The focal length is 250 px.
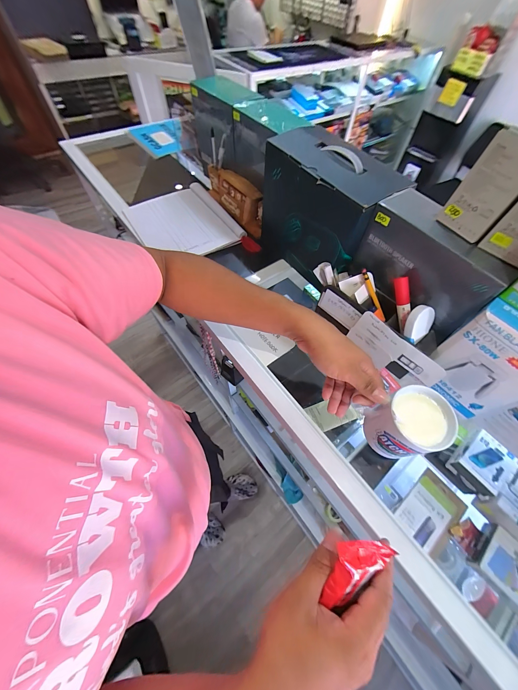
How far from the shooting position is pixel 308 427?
40.3 cm

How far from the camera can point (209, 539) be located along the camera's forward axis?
3.719 ft

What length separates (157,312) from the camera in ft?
4.568

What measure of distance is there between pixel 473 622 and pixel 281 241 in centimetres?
65.6

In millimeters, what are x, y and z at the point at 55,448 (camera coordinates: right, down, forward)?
(-133, 68, 173)

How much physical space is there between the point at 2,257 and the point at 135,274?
13.2 cm

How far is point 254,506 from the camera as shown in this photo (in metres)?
1.204

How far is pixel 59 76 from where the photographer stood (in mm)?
1520

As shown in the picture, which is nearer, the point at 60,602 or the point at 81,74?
the point at 60,602

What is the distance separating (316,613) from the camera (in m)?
0.210

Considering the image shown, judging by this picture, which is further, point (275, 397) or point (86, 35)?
point (86, 35)

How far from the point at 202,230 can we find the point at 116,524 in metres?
0.587

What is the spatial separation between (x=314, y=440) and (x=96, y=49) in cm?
238.1

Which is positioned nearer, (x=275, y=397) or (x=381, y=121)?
(x=275, y=397)

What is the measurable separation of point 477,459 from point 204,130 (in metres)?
1.191

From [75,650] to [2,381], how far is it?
0.181 m

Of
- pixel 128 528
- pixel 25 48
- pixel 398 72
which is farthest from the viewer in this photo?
pixel 398 72

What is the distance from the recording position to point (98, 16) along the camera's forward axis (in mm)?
1540

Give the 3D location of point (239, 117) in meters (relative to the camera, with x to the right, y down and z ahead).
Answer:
(-0.037, -0.469, 0.531)

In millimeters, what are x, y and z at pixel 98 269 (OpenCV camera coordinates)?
(-155, -74, 257)

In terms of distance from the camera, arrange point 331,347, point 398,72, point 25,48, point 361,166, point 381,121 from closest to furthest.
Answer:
point 331,347
point 361,166
point 25,48
point 398,72
point 381,121

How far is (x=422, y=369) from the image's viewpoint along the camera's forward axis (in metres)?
0.377

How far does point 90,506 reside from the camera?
0.188m
